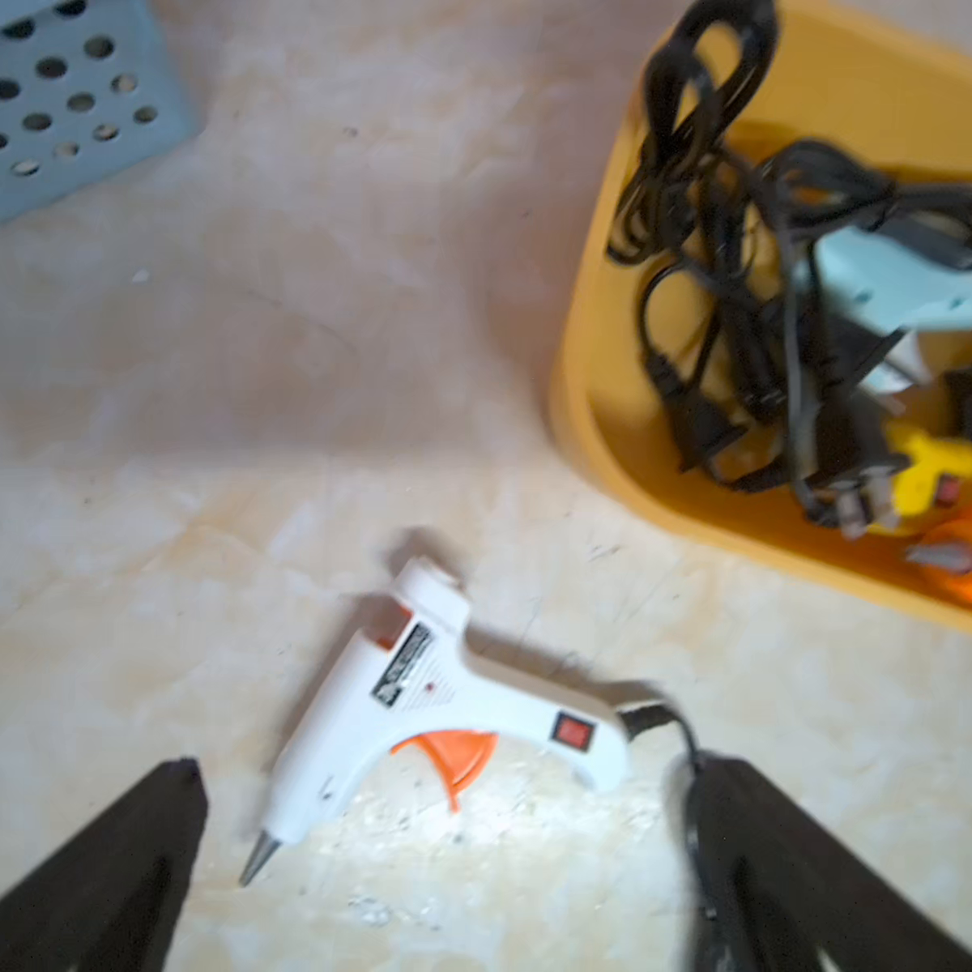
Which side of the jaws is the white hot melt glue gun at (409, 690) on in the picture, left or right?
Left.

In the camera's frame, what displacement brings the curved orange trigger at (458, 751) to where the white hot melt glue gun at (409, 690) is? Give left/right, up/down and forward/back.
Left 0.018 m, up 0.026 m, back 0.012 m.

